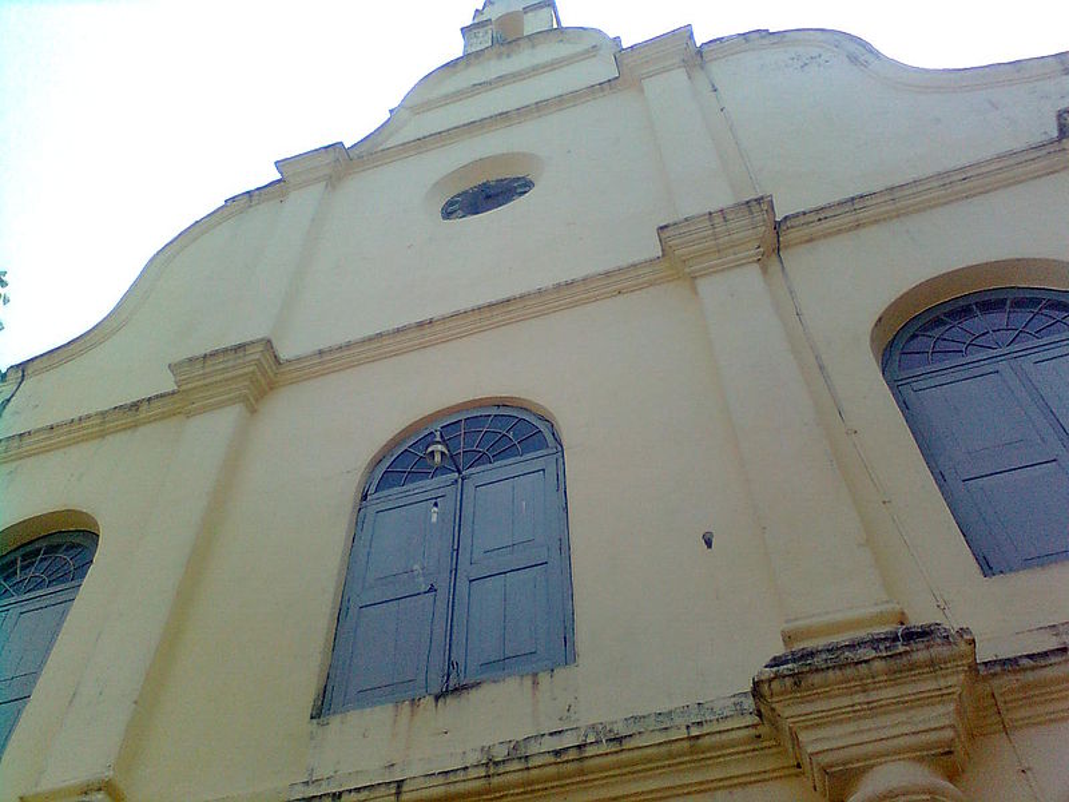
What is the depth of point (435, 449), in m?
6.496
